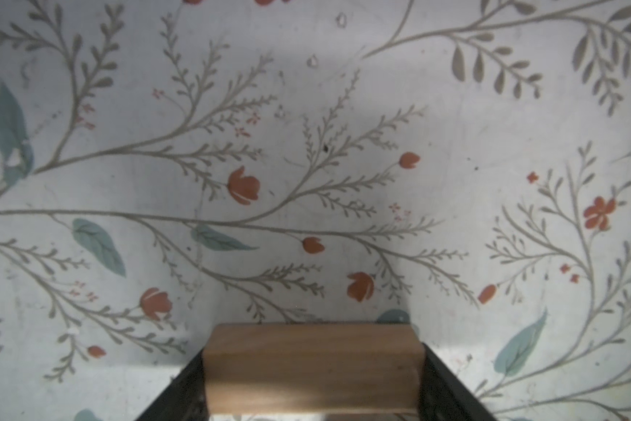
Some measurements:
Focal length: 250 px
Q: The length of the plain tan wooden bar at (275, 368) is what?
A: I make the plain tan wooden bar at (275, 368) about 75 millimeters.
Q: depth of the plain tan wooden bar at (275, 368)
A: Looks like 83 millimeters.
